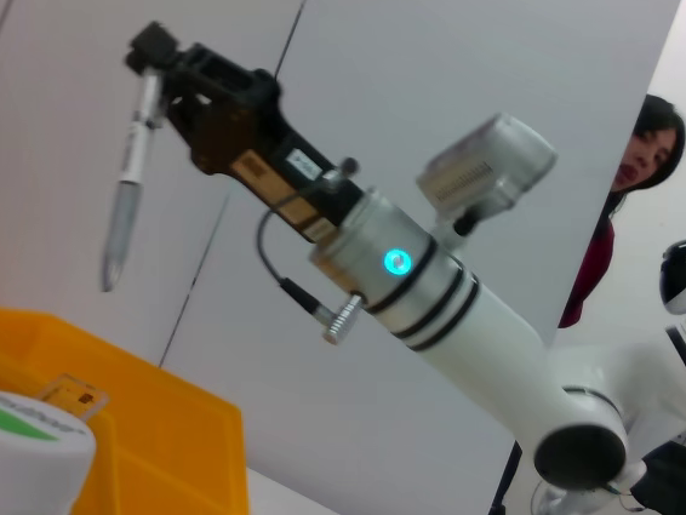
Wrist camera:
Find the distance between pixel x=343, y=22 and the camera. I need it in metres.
I'd say 0.850 m.
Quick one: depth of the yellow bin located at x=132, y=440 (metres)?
I'd say 0.511 m.
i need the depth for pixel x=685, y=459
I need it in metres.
Approximately 1.820 m.
